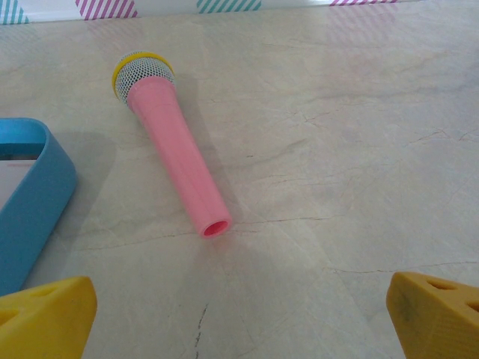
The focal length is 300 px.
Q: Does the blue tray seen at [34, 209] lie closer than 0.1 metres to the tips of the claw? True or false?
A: False
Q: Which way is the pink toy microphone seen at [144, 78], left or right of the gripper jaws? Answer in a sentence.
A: To grasp the pink toy microphone seen at [144, 78], the jaws have to slide left.
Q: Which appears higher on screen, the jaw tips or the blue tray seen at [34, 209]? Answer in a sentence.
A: In the image, the blue tray seen at [34, 209] appears higher than the jaw tips.
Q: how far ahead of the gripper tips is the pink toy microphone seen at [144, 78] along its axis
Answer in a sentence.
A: The remaining forward travel before the fingers are even with the pink toy microphone seen at [144, 78] is 0.168 metres.
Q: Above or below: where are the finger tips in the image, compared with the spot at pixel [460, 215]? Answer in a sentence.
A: The finger tips appear below the spot at pixel [460, 215] in the image.
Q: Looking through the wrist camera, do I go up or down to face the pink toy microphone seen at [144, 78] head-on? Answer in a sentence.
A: Going by the hand-eye camera, the hand must shift toward the pink toy microphone seen at [144, 78] up.
